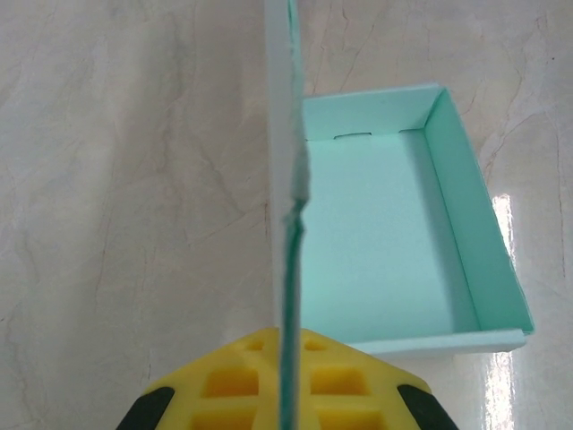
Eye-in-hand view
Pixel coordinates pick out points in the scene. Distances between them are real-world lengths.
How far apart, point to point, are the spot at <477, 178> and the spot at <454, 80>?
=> approx 0.109 m
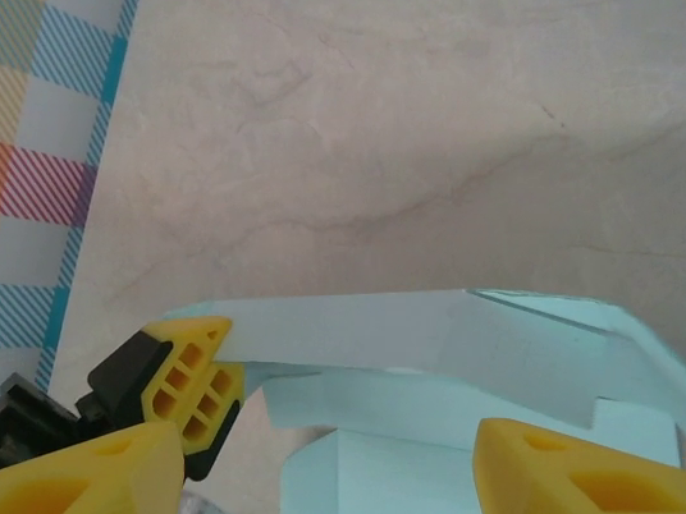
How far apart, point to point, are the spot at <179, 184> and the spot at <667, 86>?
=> approx 0.395 m
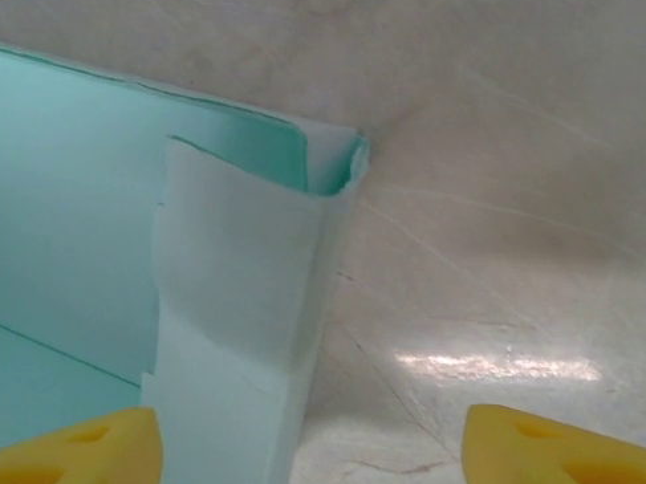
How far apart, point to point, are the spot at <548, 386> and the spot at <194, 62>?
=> approx 0.119 m
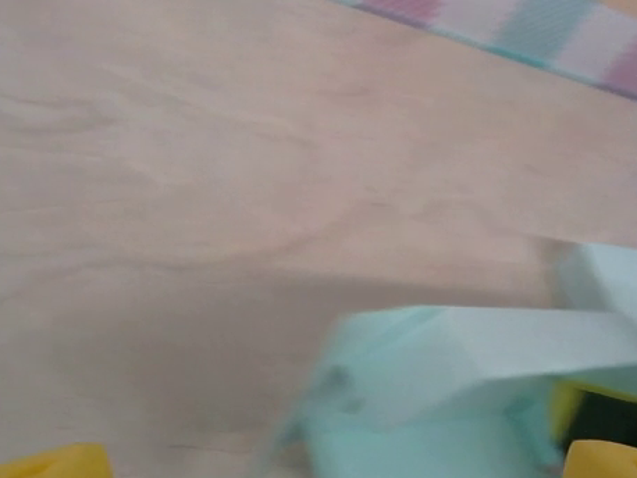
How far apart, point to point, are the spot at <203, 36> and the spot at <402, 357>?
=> approx 0.353 m
